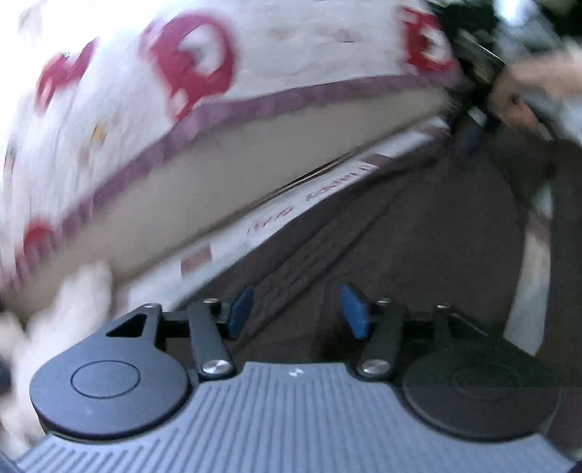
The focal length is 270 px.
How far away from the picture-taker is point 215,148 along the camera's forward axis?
21.72 inches

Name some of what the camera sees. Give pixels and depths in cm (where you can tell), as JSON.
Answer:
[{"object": "white fluffy cloth", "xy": [64, 305]}, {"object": "checked sheet", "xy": [225, 254]}, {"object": "purple frill", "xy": [205, 116], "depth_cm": 51.1}, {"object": "dark brown cable-knit sweater", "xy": [418, 232]}]

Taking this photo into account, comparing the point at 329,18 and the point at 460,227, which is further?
the point at 329,18

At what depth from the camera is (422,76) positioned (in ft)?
2.05

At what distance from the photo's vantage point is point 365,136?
0.67m

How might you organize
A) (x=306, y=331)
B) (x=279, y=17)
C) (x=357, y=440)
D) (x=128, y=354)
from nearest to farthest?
(x=357, y=440)
(x=128, y=354)
(x=306, y=331)
(x=279, y=17)

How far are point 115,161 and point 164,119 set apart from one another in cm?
14.1

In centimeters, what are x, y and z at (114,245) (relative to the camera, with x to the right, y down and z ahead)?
(-41.9, 1.8, 53.8)

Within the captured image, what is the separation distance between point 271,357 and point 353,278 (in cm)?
15.6

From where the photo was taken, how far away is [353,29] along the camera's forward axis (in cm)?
52.8

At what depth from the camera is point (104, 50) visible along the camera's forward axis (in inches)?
14.65

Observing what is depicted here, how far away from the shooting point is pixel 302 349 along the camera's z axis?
30.8cm

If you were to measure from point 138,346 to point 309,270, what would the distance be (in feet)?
1.17

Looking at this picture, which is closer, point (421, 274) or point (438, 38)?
point (421, 274)

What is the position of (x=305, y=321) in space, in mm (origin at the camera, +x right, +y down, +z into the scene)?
(14, 109, 344)

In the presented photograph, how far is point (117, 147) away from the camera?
467 millimetres

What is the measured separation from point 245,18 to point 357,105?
351 millimetres

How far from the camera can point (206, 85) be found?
0.49m
